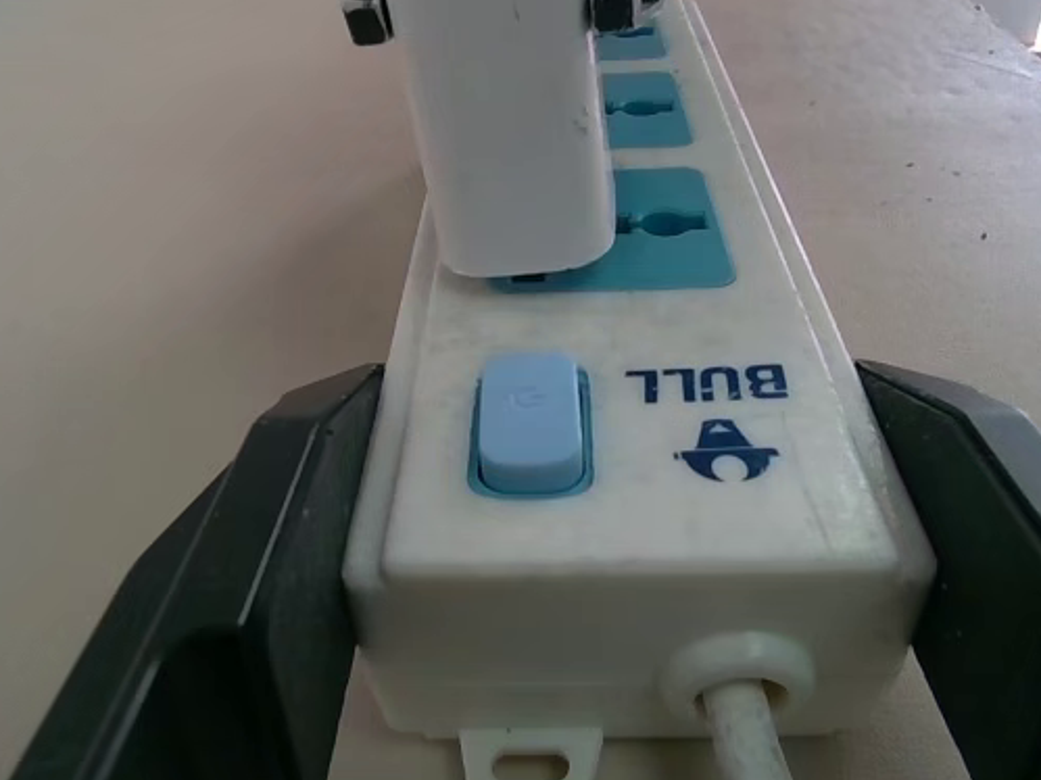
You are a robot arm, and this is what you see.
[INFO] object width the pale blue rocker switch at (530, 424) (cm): 1.2
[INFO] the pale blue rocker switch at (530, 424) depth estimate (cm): 8.5
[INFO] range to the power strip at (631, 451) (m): 0.086
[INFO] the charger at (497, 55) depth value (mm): 88
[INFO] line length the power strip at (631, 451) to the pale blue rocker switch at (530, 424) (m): 0.011
